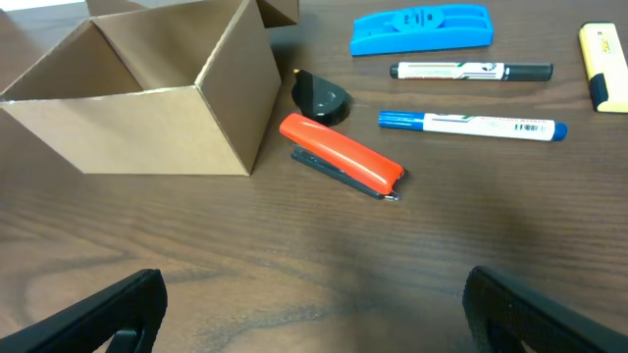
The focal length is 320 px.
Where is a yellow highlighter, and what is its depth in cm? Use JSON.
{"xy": [604, 60], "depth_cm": 26.6}
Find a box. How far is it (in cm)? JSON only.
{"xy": [144, 98], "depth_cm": 22.0}
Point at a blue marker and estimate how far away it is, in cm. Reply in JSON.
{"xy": [528, 128], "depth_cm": 23.8}
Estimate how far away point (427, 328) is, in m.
0.184
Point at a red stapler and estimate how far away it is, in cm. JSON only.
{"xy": [328, 151], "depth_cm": 23.9}
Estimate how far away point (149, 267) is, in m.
0.247
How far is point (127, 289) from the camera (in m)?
0.078
